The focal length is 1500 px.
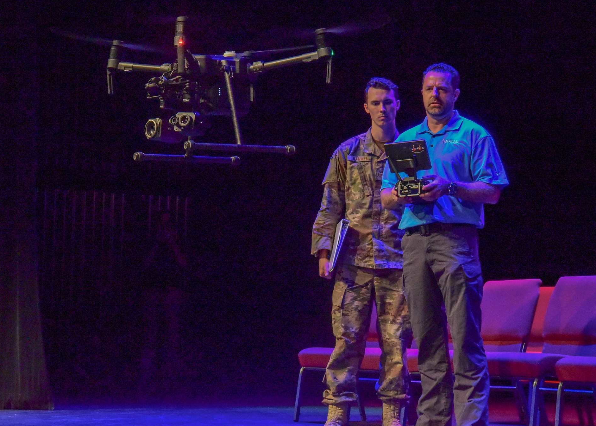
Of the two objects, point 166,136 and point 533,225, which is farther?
point 533,225

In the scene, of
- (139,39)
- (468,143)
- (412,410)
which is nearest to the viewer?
(468,143)

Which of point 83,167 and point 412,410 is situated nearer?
point 412,410

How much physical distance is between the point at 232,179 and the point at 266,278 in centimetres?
81

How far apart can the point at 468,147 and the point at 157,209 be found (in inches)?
226

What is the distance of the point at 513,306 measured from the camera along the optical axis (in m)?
7.93

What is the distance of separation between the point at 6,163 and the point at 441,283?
184 inches

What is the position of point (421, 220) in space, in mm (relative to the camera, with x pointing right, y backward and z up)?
(442, -5367, -27)

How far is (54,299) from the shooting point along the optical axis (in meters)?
10.2

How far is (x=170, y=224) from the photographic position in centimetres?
1102

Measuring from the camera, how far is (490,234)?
10.0 meters

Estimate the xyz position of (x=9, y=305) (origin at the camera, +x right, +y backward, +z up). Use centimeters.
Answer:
(-177, -921, -57)

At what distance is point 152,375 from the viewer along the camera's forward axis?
10607 millimetres

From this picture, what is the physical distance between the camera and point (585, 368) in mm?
5895

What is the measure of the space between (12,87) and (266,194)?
8.31 ft

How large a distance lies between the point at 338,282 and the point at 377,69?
474 cm

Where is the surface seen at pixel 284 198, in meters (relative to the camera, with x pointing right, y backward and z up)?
(-0.10, -11.22, 0.11)

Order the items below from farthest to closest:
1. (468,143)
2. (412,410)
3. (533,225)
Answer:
(533,225) → (412,410) → (468,143)

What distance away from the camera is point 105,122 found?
10610 mm

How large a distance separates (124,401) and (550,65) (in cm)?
353

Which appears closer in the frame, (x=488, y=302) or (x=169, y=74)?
(x=169, y=74)

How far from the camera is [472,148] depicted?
553 cm

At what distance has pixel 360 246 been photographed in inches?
252
